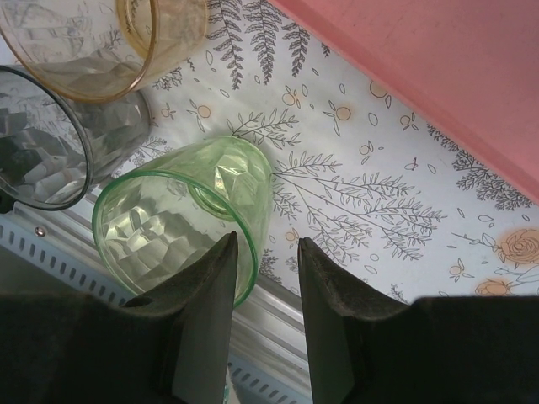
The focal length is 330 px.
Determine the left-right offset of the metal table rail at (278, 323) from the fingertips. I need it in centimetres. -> 0.8 centimeters right
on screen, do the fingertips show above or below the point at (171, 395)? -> Above
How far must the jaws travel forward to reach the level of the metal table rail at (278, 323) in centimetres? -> Approx. 2.4 centimeters
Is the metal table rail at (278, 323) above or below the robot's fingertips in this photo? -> Below
